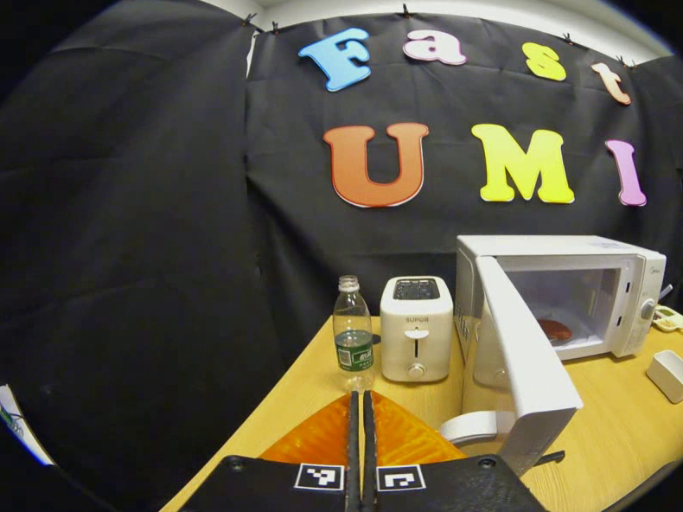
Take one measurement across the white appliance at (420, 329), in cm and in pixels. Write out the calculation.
Actual span ~ 11.0 cm
Edge pixels: (381, 329), (452, 329)
Apparent span = 452 - 381 = 71 px
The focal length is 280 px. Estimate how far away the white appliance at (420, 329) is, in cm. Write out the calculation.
Depth = focal length * actual span / apparent span = 280 * 11.0 / 71 = 43.4 cm
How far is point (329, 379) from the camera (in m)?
0.45
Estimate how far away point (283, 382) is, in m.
0.43
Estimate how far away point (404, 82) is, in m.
0.68
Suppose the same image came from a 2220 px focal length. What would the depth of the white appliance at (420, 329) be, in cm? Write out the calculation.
Depth = focal length * actual span / apparent span = 2220 * 11.0 / 71 = 343.9 cm
